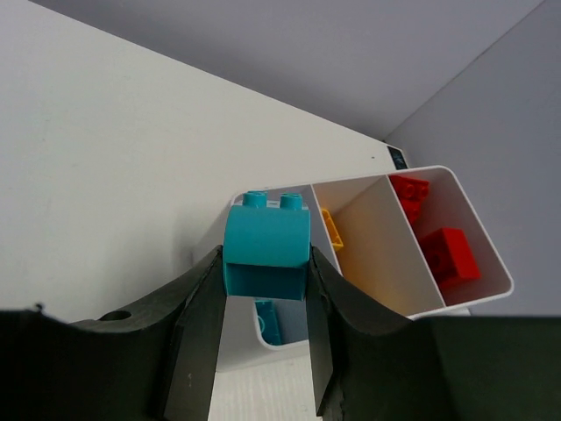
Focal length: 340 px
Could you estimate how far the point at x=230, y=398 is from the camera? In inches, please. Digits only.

8.5

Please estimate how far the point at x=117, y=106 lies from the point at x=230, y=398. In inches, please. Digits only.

9.5

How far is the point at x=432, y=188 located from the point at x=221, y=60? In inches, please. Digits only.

11.6

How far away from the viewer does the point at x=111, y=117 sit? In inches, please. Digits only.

10.8

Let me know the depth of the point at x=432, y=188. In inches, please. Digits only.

9.9

